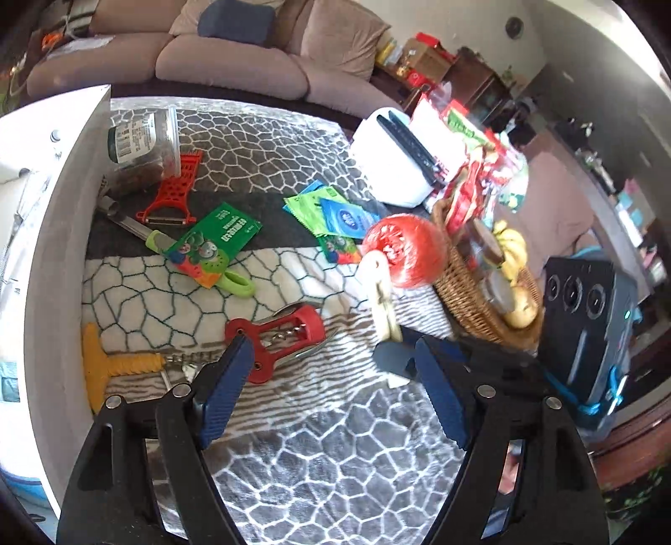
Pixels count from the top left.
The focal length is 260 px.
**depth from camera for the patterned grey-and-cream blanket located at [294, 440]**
18.4 cm

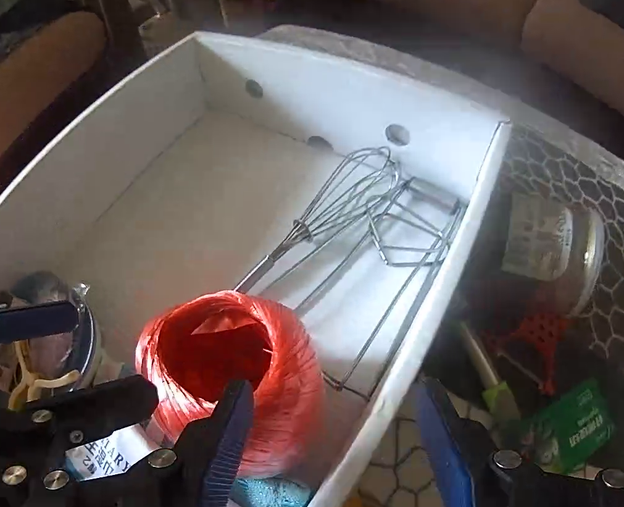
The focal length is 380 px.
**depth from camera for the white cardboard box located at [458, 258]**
17.1 cm

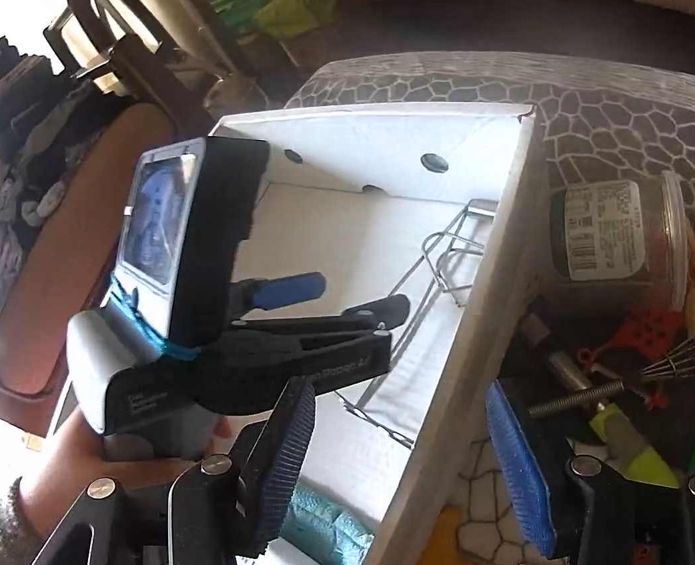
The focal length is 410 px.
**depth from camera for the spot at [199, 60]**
117.0 cm

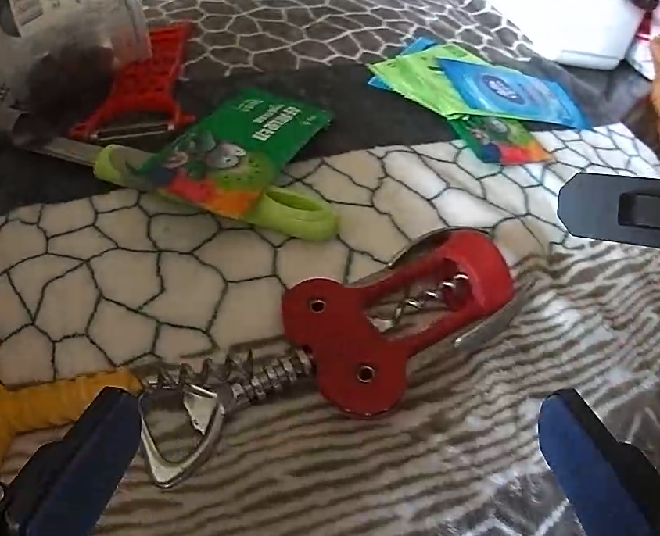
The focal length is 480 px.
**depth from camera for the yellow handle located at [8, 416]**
13.5 cm

